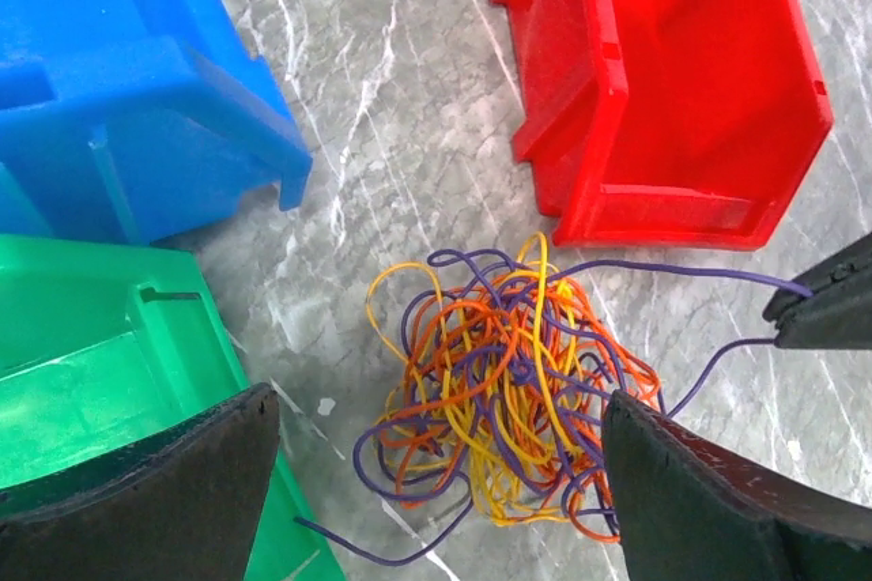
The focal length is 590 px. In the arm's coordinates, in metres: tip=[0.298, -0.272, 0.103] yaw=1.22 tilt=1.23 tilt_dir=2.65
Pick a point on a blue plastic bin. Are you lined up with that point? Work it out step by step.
Blue plastic bin: at (90, 121)
Where the gripper would land if it went straight down: (367, 440)
Gap right in the image ~ -0.083 m
Gap up in the image ~ 0.046 m
Image right, in the arm's axes = (cos(yaw), sin(yaw)) = (cos(1.22), sin(1.22)) = (0.344, 0.939)
Image up, in the arm's axes = (-sin(yaw), cos(yaw)) = (-0.939, 0.344)
Move = gap right * image right + gap up * image up = -0.083 * (0.344, 0.939) + 0.046 * (-0.939, 0.344) = (-0.072, -0.062) m
New position = tip + move = (0.298, -0.272) + (-0.072, -0.062) = (0.226, -0.334) m
Length of the move = sqrt((-0.072)**2 + (-0.062)**2) = 0.095 m
Lined up (within 0.02 m)? 0.095 >= 0.02, so no
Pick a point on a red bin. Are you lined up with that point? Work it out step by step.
Red bin: at (671, 135)
Where the gripper would land if it went straight down: (367, 440)
Gap right in the image ~ 0.157 m
Gap up in the image ~ 0.174 m
Image right, in the arm's axes = (cos(yaw), sin(yaw)) = (cos(1.22), sin(1.22)) = (0.344, 0.939)
Image up, in the arm's axes = (-sin(yaw), cos(yaw)) = (-0.939, 0.344)
Move = gap right * image right + gap up * image up = 0.157 * (0.344, 0.939) + 0.174 * (-0.939, 0.344) = (-0.109, 0.207) m
New position = tip + move = (0.298, -0.272) + (-0.109, 0.207) = (0.189, -0.065) m
Length of the move = sqrt((-0.109)**2 + 0.207**2) = 0.234 m
Lined up (within 0.02 m)? 0.234 >= 0.02, so no
